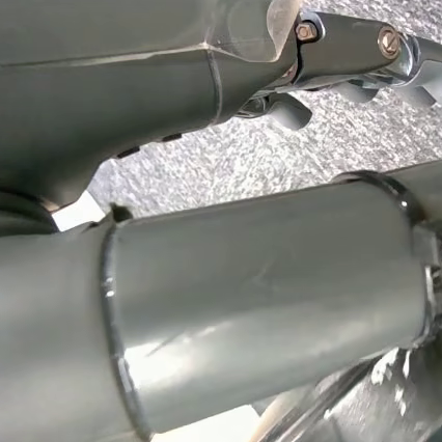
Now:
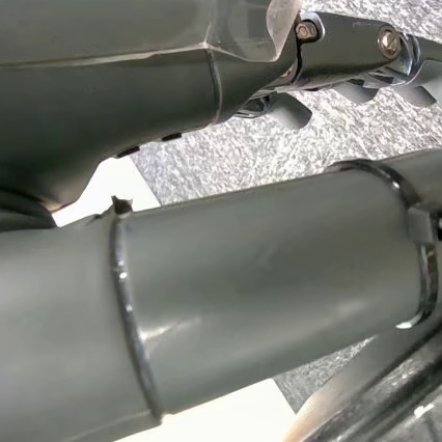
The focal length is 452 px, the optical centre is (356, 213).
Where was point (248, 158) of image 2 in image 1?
[205, 178]
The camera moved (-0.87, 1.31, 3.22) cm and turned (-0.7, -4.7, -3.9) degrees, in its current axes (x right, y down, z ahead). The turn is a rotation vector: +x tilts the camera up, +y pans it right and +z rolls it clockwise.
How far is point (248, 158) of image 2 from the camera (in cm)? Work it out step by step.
Same point in image 1: (205, 178)
Lens distortion: small
Corrected for the turn = (205, 178) rotated by (0.7, 4.7, 3.9) degrees = (248, 165)
Shift in y = 165 − 158 = 7 px, too small to triangulate
Depth by eye ≈ 105.2 cm
